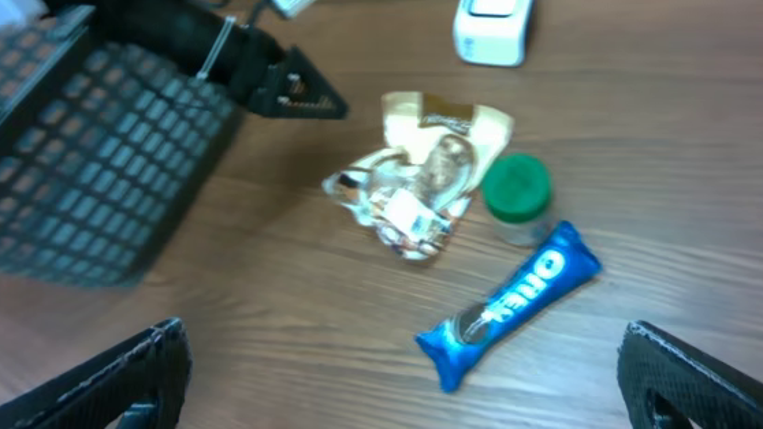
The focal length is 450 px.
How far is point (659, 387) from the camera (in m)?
0.080
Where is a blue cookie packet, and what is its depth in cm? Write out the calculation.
Location: (562, 265)
Opposite edges: (435, 363), (584, 245)
Span in pixels = √((584 − 435)² + (363 − 245)²) = 190 px
Physical span ≈ 17.9 cm
Depth = focal length × physical span / span in pixels = 450 × 17.9 / 190 = 42.4 cm
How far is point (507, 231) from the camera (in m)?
0.446
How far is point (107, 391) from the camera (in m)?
0.069
